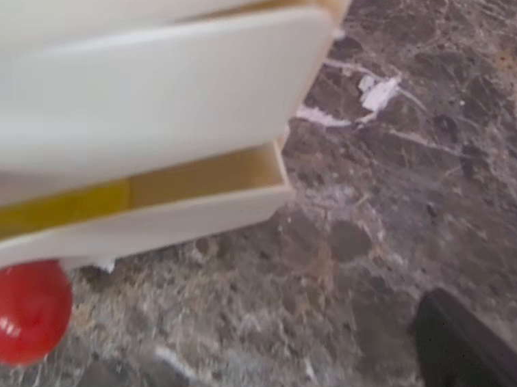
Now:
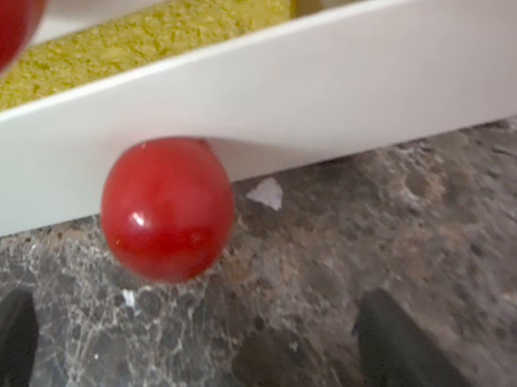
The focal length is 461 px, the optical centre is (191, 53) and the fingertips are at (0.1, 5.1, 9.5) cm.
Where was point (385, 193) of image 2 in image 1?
[183, 254]
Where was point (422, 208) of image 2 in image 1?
[204, 262]
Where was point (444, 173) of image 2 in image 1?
[219, 238]
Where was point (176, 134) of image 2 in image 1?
[35, 259]
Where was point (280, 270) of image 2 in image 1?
[111, 316]
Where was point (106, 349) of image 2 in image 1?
out of view
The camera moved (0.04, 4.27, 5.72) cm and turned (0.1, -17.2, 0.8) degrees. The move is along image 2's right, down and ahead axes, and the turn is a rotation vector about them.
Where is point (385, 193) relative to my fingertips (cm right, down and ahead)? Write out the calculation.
Same point in image 1: (183, 254)
Lens distortion: small, but non-square pixels can throw off triangulation
Depth: about 13.0 cm
Right of the camera: about 5.5 cm
Down from the camera: about 3.7 cm
From the fingertips = (right, down, depth) - fingertips = (5.5, 3.7, 13.0) - (0.1, 5.1, 9.5) = (5.4, -1.4, 3.5) cm
Would the fingertips close on that exact spot? no
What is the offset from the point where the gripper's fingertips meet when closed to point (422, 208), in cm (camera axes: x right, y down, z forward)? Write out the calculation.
Same point in image 1: (204, 262)
Lens distortion: small
With the camera's turn undone = (204, 262) rotated by (-0.1, 17.2, -0.8) degrees = (351, 274)
Disparity in x = 351 - 422 = -71 px
Pixels from centre = 351 - 191 = 160 px
Depth = (focal length * move right - pixels from centre * move ahead) / disparity = (461 * 0.04 - 160 * 5.72) / (-71) = (18.44 - 915.2) / (-71) = -896.76 / (-71) = 12.6 cm
Right of the camera: about 6.3 cm
Down from the camera: about 4.0 cm
From the fingertips = (right, down, depth) - fingertips = (6.3, 4.0, 12.6) - (0.1, 5.1, 9.5) = (6.2, -1.1, 3.1) cm
Would the fingertips close on that exact spot? no
